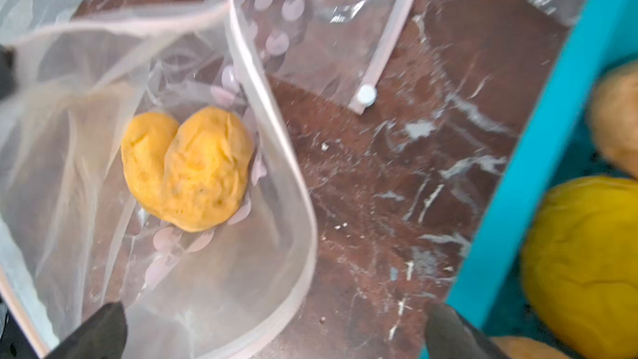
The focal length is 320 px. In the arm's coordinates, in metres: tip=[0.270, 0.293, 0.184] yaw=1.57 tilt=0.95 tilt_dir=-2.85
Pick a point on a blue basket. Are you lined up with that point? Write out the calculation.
Blue basket: at (635, 22)
Going straight down, the gripper lands at: (355, 303)
Offset right in the picture ≈ 0.169 m
Offset up in the picture ≈ 0.129 m
Picture right, in the arm's axes = (cos(yaw), sin(yaw)) = (cos(1.57), sin(1.57)) = (0.001, 1.000)
Picture up, in the arm's axes = (-sin(yaw), cos(yaw)) = (-1.000, 0.001)
Move = offset right × picture right + offset up × picture up = 0.169 × (0.001, 1.000) + 0.129 × (-1.000, 0.001) = (-0.129, 0.169) m
New position = tip + move = (0.270, 0.293) + (-0.129, 0.169) = (0.141, 0.462) m
Distance to move = √((-0.129)² + 0.169²) = 0.213 m
Lined up (within 0.02 m)? 0.213 ≥ 0.02, so no
